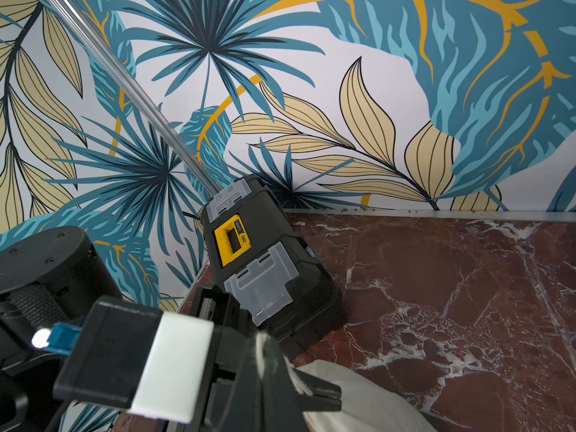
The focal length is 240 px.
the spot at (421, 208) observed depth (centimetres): 61.0
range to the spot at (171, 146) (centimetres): 74.5
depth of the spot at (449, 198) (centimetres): 56.4
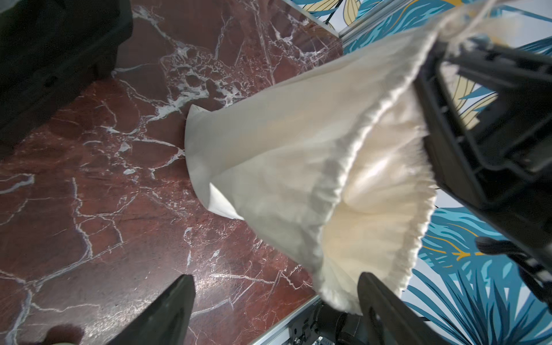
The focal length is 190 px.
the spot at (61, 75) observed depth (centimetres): 16.0
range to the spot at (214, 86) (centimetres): 35.9
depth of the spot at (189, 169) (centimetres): 30.1
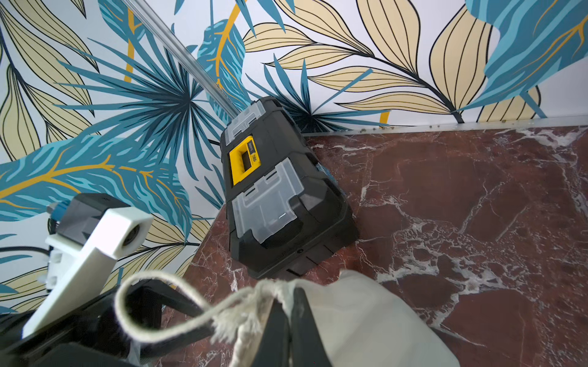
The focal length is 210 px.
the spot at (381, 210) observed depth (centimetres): 41.7
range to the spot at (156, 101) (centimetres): 61.1
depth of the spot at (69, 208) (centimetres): 14.6
